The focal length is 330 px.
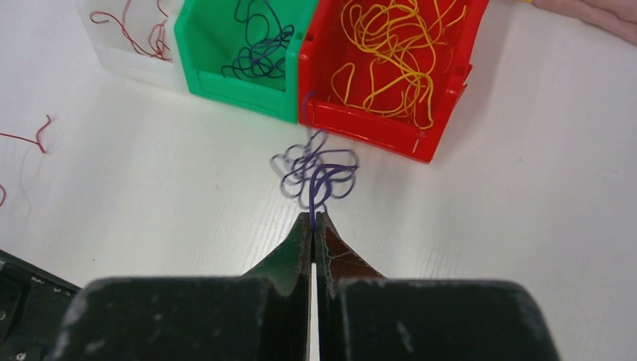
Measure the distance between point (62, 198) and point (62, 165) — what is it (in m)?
0.041

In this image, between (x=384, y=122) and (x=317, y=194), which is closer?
(x=384, y=122)

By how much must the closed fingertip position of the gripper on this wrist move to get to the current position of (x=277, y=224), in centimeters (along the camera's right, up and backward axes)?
(-3.6, -2.4, -16.4)

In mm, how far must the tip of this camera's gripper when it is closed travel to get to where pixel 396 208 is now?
159

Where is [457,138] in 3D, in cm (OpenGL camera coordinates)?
(12.5, 3.9, -28.8)

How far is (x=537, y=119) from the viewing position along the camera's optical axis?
0.275 m

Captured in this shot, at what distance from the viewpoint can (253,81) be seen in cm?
33.9

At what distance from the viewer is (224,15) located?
1.025 ft

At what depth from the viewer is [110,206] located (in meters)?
0.361

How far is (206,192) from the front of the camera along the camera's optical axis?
0.336 metres

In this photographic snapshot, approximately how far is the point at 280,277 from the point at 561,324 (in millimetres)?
277

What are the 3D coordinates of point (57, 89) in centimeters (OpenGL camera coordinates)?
(-32.8, 11.7, -40.6)

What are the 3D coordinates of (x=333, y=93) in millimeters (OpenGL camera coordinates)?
(15, 79, -291)

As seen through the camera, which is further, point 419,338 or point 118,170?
point 118,170

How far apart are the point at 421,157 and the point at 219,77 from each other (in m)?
0.195

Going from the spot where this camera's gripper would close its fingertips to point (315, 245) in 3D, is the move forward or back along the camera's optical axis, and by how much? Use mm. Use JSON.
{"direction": "back", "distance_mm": 46}

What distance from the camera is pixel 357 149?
1.006 feet

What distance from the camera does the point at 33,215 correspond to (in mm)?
385

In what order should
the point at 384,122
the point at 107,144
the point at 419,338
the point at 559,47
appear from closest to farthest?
the point at 419,338 → the point at 384,122 → the point at 559,47 → the point at 107,144

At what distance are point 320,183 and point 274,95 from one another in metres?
0.091

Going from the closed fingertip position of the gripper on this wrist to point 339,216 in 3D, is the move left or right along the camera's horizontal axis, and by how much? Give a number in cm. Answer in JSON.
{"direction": "right", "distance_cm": 2.3}

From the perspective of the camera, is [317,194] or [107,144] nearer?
[317,194]

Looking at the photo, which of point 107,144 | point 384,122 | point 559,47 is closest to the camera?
point 384,122

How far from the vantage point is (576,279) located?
25.1cm

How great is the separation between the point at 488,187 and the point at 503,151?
0.034m

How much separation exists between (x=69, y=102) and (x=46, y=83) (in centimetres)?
5.0

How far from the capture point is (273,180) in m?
0.321
